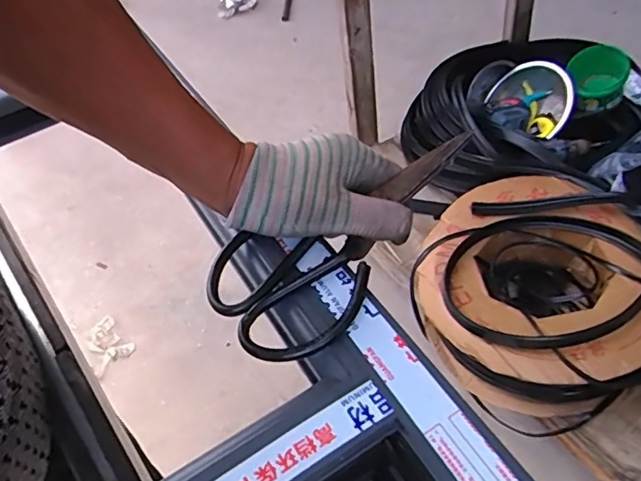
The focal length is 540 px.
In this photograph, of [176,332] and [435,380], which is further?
[176,332]

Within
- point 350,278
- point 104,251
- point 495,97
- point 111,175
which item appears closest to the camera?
point 350,278

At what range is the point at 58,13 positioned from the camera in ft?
1.017

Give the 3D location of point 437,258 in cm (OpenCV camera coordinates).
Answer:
(22.5, 3.5, 104.0)

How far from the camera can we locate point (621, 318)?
0.861 m

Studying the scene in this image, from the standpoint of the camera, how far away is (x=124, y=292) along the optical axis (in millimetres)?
1480

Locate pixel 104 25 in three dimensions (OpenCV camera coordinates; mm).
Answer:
(-129, -128, 323)

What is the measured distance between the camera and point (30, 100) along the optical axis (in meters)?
0.329

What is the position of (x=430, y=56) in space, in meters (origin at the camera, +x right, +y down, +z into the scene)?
(0.391, -0.651, 1.919)

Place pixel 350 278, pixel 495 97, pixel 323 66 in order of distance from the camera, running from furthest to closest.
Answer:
pixel 323 66
pixel 495 97
pixel 350 278

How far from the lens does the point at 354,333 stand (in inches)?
13.50

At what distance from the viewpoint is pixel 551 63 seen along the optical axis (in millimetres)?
1216

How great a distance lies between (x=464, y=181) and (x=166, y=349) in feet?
2.744

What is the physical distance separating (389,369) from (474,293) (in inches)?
27.09

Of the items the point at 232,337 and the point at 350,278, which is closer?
the point at 350,278

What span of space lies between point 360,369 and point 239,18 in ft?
7.207

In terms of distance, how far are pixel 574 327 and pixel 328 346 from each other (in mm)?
657

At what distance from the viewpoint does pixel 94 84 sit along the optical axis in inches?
12.76

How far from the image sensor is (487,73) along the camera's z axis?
1.332 metres

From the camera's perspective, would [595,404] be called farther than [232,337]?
No

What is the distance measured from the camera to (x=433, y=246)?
107.4 centimetres

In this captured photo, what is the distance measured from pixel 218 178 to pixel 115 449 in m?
0.201

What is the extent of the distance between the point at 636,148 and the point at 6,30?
1.150 meters
